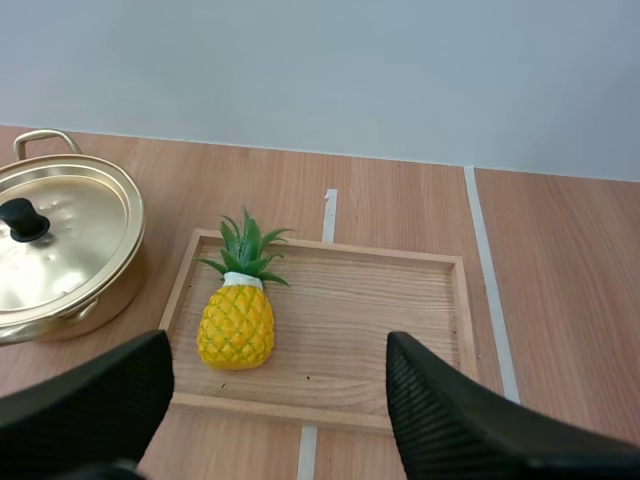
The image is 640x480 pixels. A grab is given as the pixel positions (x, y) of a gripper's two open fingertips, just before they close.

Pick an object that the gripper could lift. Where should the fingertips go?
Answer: [[190, 301], [299, 311]]

